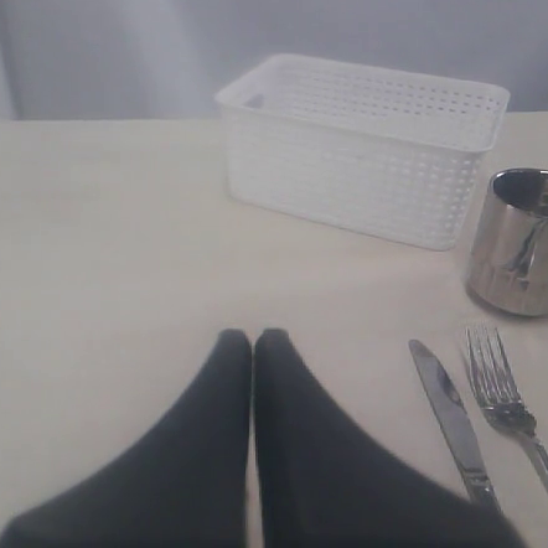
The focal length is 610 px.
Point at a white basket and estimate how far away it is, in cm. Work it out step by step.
Location: (358, 169)
Endpoints: (223, 119), (478, 170)
Size in the image = √((478 − 223)² + (170 − 119)²) = 260 px
True size ≈ 19.7 cm
Depth = focal length × true size / size in the image = 610 × 19.7 / 260 = 46.2 cm
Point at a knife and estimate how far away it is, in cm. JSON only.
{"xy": [450, 417], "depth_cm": 33.9}
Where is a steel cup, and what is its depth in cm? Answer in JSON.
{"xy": [531, 241], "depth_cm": 37.7}
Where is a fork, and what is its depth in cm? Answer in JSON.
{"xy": [513, 417], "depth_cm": 34.0}
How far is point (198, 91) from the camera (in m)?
0.833
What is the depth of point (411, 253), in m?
0.475
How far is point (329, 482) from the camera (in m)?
0.065
